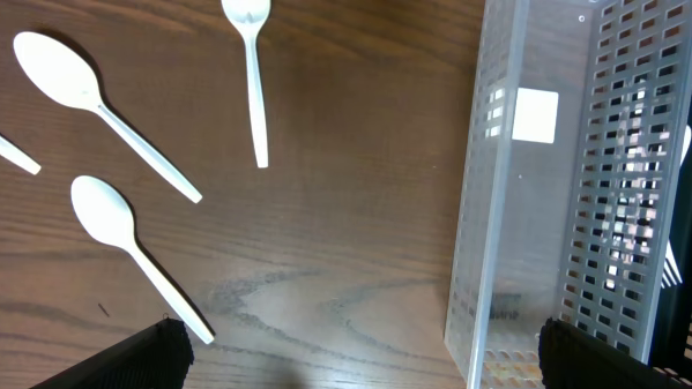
From the camera's view, the slim white handle near <142, 148> is located, with respect to the hand, on the left.
In camera directions, the white plastic spoon near <245, 21> must be moved to the slim white handle near <142, 148> by 82mm left, 101mm down and 1mm forward.
